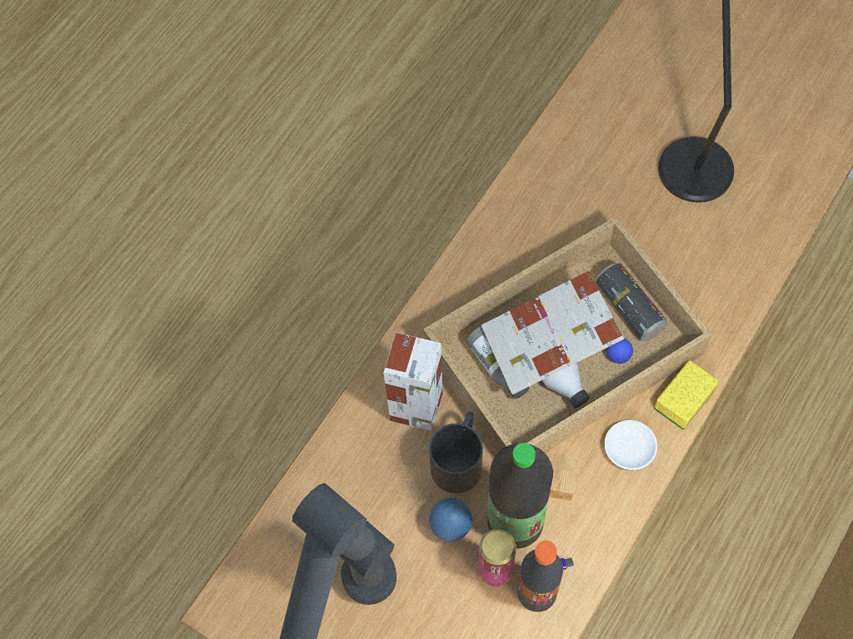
Depth estimate for the point at (506, 79), please.
a: 21.3 feet b: 7.6 feet c: 15.1 feet d: 10.7 feet
Answer: d
More than 10 feet between the camera and the mug @ (456, 456)?
a: No b: Yes
Answer: a
What depth does the camera see the point at (297, 251) at?
a: 10.0 feet b: 17.7 feet
Answer: a
How much more remote from the camera is the point at (717, 627) than the can @ (496, 557)?
a: 0.7 feet b: 2.6 feet c: 1.4 feet
Answer: b
Estimate, in the real 3D scene, the distance from the sponge @ (685, 394) to the mug @ (456, 456).
a: 0.1 feet b: 1.2 feet c: 0.3 feet d: 0.6 feet
Answer: b
Tell me how far into the scene the ball @ (620, 351) sits, measured from the camera.
a: 14.7 feet b: 6.9 feet c: 31.7 feet d: 3.2 feet
Answer: b
Find the depth of the sponge @ (685, 394).
a: 3.4 feet b: 1.7 feet c: 6.8 feet d: 0.8 feet
Answer: c
Depth of the point at (365, 71) from the viewer?
a: 10.8 feet b: 23.1 feet c: 2.3 feet d: 5.0 feet
Answer: a
